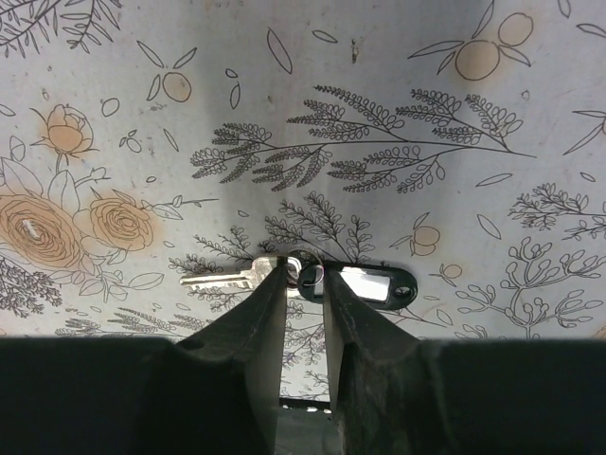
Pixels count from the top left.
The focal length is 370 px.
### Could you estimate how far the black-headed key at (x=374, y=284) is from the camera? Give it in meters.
0.148

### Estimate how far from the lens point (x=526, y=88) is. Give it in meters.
0.104

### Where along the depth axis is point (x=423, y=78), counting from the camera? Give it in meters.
0.106

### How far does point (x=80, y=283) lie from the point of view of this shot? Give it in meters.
0.173

